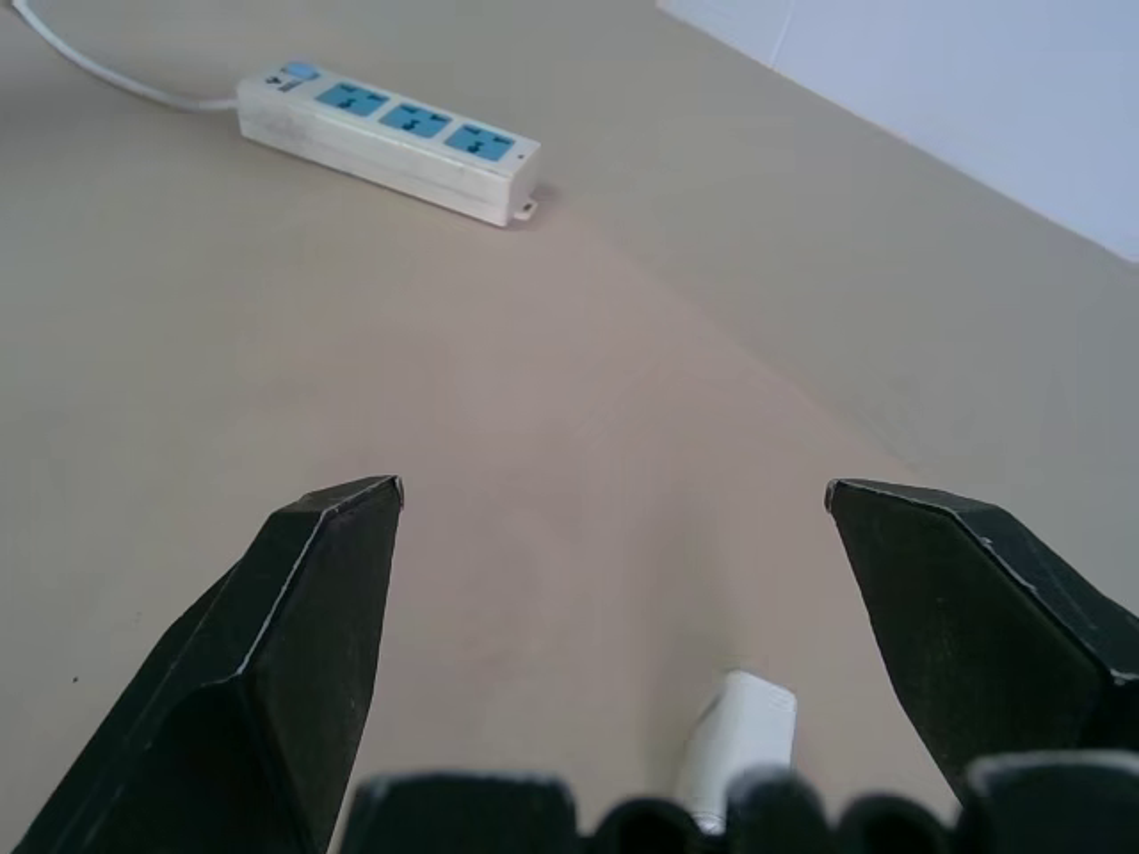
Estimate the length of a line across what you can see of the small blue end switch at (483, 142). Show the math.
Physical span ≈ 3.1 cm
Endpoints: (456, 133), (506, 151)
Span in the image = sqrt((506 - 456)^2 + (151 - 133)^2) = 53 px
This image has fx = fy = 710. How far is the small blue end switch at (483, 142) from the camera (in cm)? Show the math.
Distance = focal length * physical span / span in the image = 710 * 3.1 / 53 = 41.5 cm
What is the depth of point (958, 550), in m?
0.073
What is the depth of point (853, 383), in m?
0.376
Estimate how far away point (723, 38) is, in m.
0.691
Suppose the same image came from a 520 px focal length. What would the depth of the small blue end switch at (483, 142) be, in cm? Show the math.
Distance = focal length * physical span / span in the image = 520 * 3.1 / 53 = 30.4 cm
